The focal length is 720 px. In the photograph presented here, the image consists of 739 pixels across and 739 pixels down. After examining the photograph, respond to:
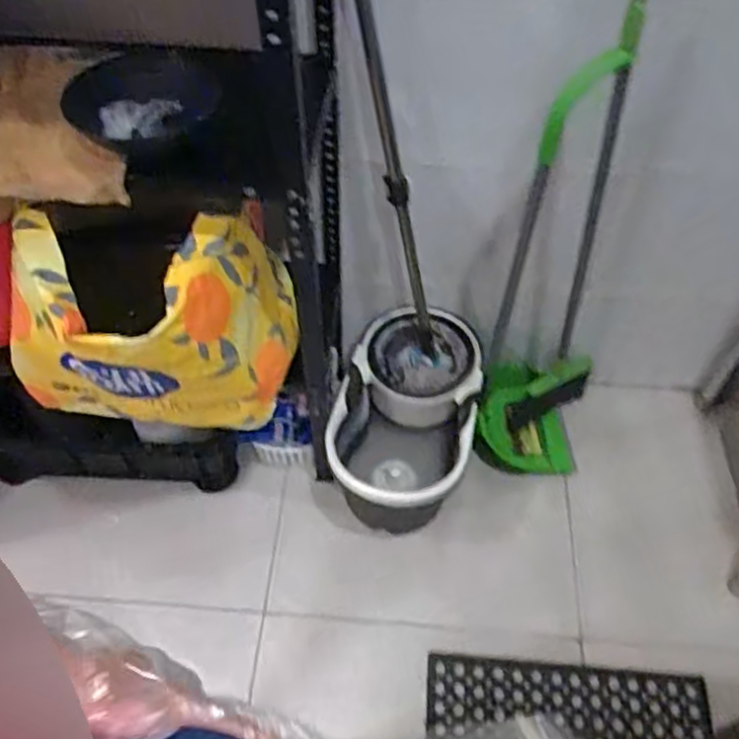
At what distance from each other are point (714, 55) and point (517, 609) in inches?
39.73

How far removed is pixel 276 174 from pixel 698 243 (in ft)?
2.87

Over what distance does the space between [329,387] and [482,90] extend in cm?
64.2

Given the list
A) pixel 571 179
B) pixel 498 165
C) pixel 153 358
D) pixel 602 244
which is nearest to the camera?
pixel 153 358

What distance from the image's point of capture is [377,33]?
1.07 m

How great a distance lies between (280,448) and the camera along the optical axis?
4.869 feet

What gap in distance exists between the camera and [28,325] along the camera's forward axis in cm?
96.9

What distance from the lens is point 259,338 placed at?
3.739 ft

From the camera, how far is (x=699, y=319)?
5.023 feet

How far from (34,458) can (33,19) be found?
852 millimetres

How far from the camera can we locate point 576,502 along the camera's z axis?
149.4cm

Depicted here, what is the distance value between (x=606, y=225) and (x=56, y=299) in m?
1.01

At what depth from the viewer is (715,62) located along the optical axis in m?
1.15

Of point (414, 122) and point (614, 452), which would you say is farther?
point (614, 452)

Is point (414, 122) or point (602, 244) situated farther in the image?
point (602, 244)

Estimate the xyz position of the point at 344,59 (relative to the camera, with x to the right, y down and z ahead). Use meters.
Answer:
(-0.038, -0.466, 1.088)

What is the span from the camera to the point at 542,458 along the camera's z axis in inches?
62.61

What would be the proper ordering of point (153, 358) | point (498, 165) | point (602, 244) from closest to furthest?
1. point (153, 358)
2. point (498, 165)
3. point (602, 244)

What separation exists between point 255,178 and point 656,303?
0.93 metres

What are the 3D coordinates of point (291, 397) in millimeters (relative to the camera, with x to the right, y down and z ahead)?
(-158, 57, 1479)

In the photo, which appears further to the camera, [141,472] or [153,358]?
[141,472]

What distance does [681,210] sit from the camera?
1.37 meters

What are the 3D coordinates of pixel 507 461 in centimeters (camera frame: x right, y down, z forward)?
(30.6, 20.5, 160.6)
